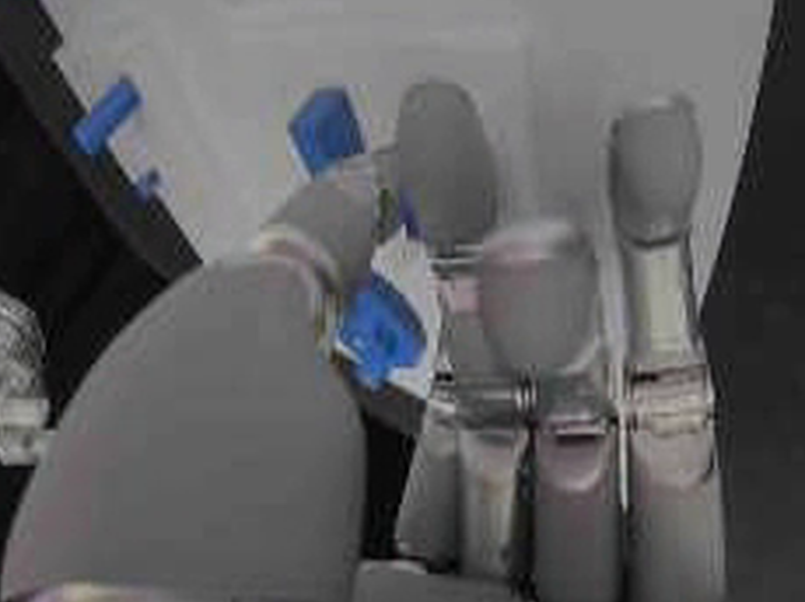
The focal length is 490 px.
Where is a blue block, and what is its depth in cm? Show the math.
Position in the image: (327, 127)
Edges: (292, 143), (353, 115)
Size in pixels = sqrt((353 - 292)**2 + (143 - 115)**2) = 67 px
True size ~ 2.0 cm
Depth = focal length * true size / size in pixels = 490 * 2.0 / 67 = 14.6 cm
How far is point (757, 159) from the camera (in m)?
0.098
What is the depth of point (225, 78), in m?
0.183
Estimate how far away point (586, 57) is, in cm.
10.8
